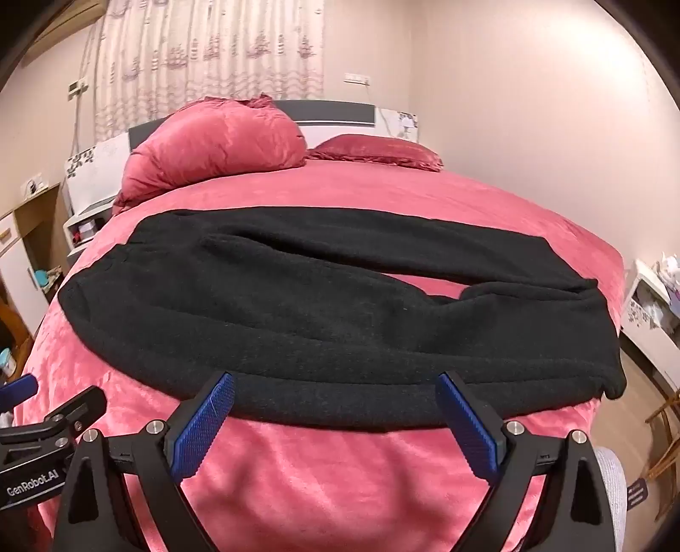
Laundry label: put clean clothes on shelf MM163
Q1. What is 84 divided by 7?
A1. 84 divided by 7 is 12.

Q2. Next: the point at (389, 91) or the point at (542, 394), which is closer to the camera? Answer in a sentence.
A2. Comparing the point at (389, 91) with the point at (542, 394), the nearer to the camera is the point at (542, 394).

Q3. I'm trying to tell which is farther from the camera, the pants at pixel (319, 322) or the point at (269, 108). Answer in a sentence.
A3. Checking the pants at pixel (319, 322) against the point at (269, 108), the farther from the camera turns out to be the point at (269, 108).

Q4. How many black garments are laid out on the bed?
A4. There is one black garment on the bed.

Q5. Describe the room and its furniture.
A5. This is a bedroom with pale walls and a large bed covered in pink bedding. The bed has a grey and white headboard, and there is white furniture on both sides of it. A patterned curtain hangs behind the bed.

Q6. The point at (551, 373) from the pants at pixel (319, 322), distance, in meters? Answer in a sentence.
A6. The segment joining the point at (551, 373) and the pants at pixel (319, 322) has a length of 0.23 meters.

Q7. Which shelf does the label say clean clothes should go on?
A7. The label says shelf MM163.

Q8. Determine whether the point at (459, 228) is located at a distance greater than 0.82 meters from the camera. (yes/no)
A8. No

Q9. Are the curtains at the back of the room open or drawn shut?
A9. The curtains are drawn shut.

